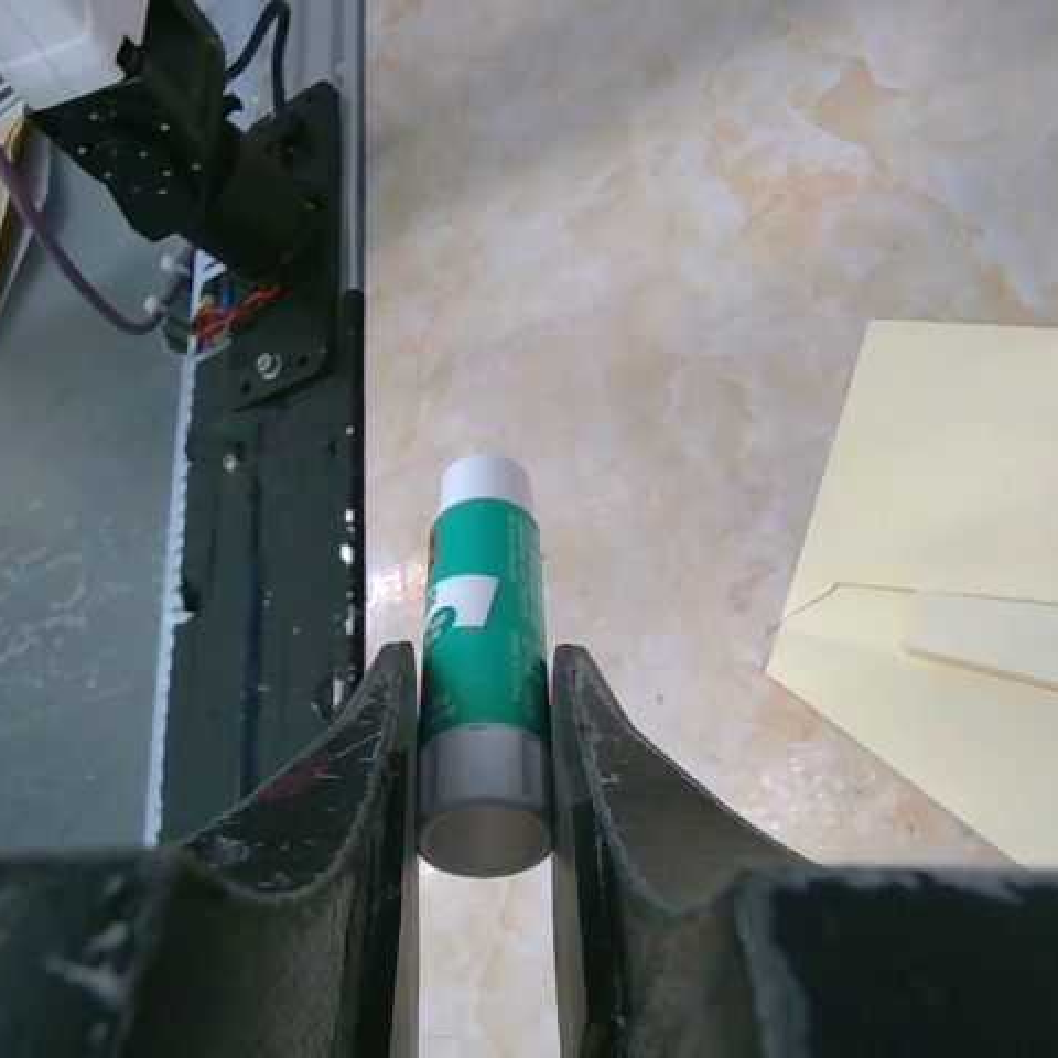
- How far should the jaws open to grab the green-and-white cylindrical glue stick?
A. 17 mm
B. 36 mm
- A
